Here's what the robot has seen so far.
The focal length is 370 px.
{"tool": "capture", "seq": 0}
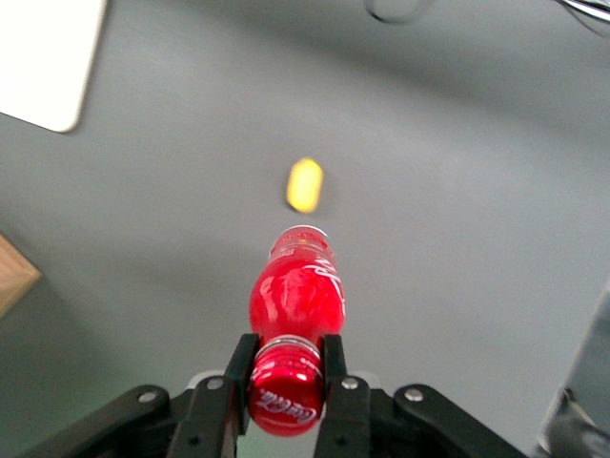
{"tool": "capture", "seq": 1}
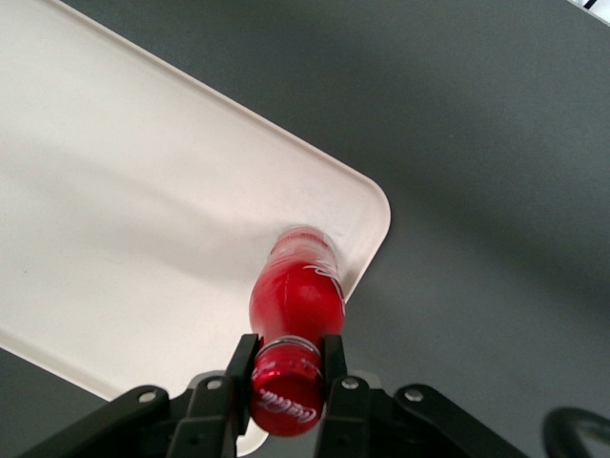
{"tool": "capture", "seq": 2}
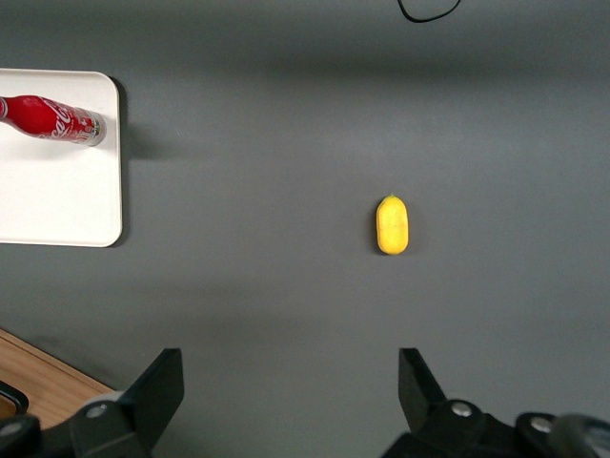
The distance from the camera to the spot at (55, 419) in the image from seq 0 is 0.71 metres.
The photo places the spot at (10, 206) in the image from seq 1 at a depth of 0.29 metres.
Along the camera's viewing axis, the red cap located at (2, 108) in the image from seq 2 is 0.40 metres out.
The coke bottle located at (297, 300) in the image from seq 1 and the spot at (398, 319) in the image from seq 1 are 0.18 metres apart.
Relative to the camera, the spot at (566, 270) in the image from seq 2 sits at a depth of 0.58 metres.
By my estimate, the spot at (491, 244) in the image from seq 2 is 0.58 metres from the camera.
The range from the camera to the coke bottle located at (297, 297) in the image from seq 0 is 0.16 metres.
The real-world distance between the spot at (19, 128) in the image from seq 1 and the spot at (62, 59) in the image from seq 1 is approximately 0.06 metres.
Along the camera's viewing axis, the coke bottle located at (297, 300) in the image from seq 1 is 0.16 metres out.
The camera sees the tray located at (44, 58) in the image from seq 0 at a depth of 0.63 metres.
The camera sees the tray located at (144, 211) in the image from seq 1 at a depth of 0.30 metres.
